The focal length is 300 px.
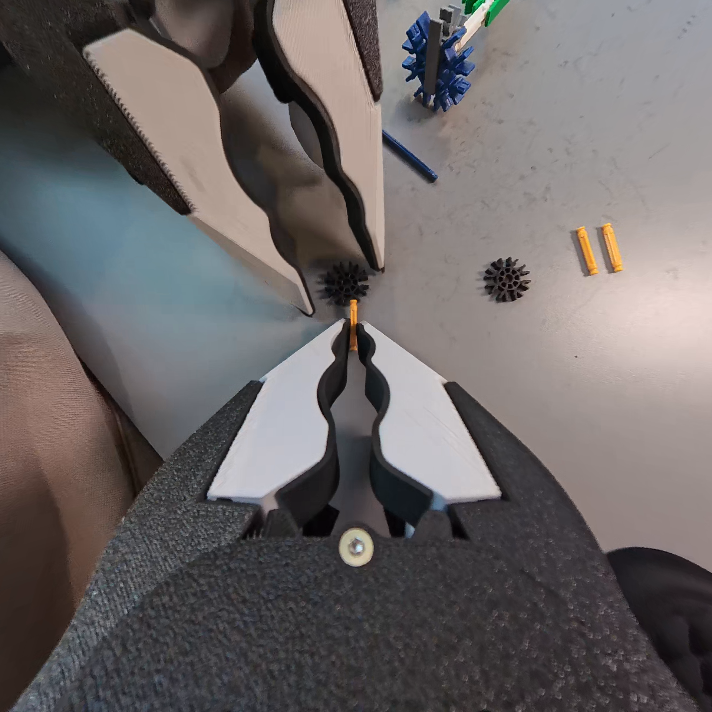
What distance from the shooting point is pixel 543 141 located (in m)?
0.16

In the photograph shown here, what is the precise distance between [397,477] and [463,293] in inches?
4.59

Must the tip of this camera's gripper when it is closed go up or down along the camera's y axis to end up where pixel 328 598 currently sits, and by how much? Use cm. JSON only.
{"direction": "down", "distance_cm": 5.2}

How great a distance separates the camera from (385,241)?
15.9 centimetres

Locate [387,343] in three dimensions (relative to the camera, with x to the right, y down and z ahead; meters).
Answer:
(0.012, -0.005, 0.116)

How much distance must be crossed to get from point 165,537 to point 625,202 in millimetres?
237

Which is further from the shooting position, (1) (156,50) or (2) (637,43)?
(2) (637,43)

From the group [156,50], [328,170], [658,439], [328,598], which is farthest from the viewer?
[658,439]

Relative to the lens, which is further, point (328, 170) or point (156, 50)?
point (328, 170)

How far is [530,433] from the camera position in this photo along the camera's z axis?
0.494ft

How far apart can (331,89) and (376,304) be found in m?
0.09

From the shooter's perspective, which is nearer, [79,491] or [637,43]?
[79,491]

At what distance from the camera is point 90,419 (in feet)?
0.43

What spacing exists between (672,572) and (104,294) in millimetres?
304

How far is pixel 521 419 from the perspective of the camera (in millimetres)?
151

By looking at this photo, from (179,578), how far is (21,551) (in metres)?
0.12

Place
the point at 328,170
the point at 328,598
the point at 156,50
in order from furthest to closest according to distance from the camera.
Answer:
the point at 328,170, the point at 156,50, the point at 328,598

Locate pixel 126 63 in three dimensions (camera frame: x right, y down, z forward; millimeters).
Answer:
(-59, -76, 77)

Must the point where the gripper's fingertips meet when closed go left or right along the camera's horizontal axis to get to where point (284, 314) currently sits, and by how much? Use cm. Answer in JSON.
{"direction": "left", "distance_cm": 3.7}

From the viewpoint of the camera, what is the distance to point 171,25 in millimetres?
96

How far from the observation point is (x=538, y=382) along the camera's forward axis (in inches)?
6.00

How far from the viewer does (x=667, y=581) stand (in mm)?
130

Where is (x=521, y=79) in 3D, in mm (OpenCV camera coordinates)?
(91, -152, 164)

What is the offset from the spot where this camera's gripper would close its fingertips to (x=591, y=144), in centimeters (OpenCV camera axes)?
(12.7, -10.0, 0.9)

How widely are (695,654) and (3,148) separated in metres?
0.41

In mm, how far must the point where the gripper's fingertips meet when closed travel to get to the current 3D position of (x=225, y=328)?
68

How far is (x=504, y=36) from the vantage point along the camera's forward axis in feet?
0.55
